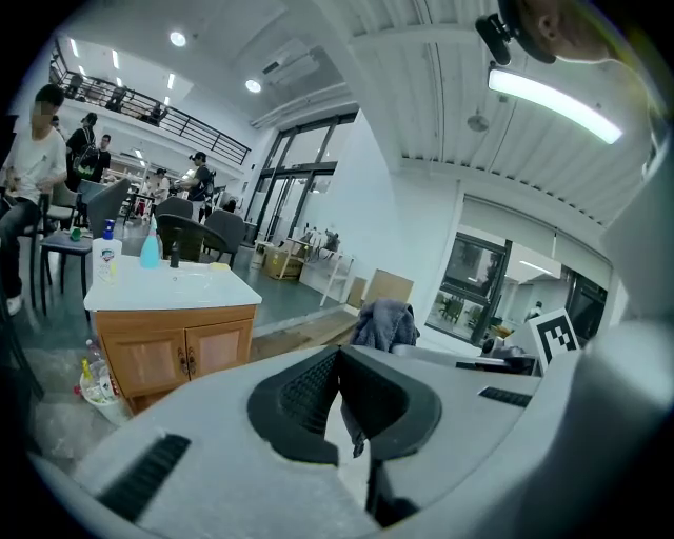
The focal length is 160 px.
Point (348,181) sits 2.94 meters from the camera.
Point (264,267) sits 2.73 meters from the camera.
The estimated depth of point (359,288) from the camera is 2.61 meters.
